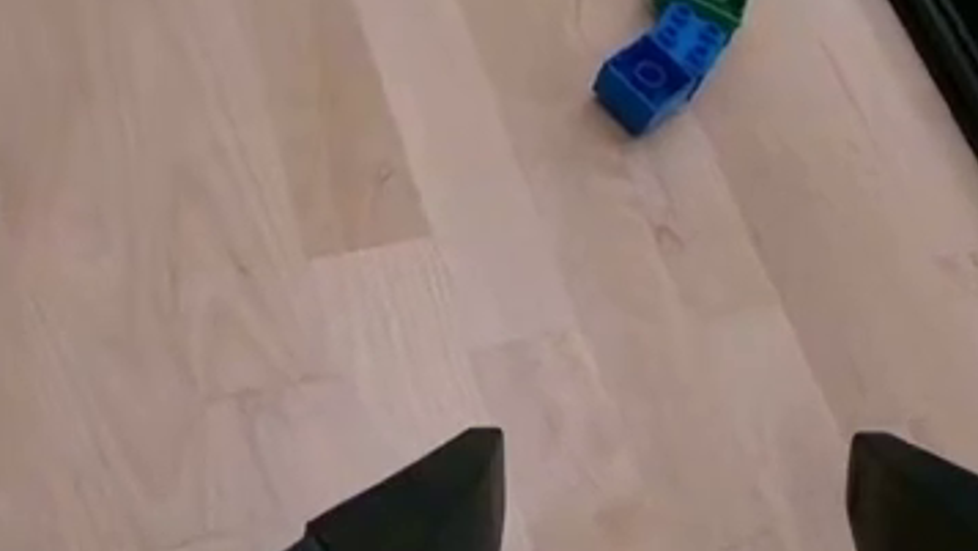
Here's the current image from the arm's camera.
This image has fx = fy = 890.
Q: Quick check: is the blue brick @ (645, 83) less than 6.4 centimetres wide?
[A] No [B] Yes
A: B
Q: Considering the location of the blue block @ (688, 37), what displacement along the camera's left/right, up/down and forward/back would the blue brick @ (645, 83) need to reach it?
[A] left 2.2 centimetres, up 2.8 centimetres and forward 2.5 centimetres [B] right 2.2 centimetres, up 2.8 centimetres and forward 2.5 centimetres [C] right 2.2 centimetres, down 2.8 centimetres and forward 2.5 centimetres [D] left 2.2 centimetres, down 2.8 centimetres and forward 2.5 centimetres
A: B
